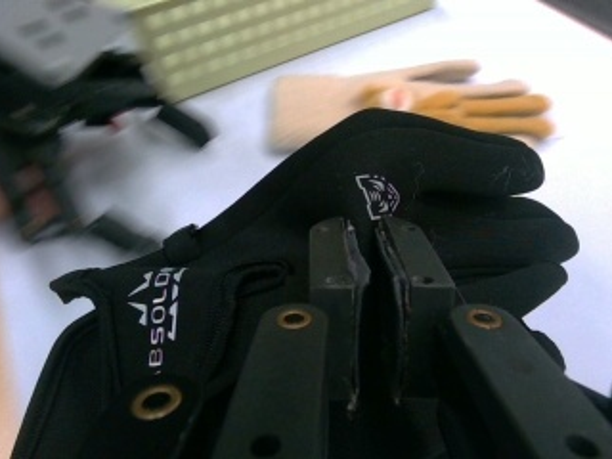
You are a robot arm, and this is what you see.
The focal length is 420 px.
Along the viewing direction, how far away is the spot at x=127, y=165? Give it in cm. About 30.4 centimetres from the camera.
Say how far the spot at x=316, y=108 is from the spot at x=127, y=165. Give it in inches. The distance is about 5.6 inches.
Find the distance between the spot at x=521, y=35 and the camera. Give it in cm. Looks like 36.2 centimetres.
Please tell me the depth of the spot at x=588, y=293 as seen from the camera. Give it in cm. I'd estimate 22.7 centimetres.
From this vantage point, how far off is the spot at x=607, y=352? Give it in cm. The camera is 20.8 centimetres from the spot at x=607, y=352.
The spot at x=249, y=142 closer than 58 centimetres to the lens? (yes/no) Yes.
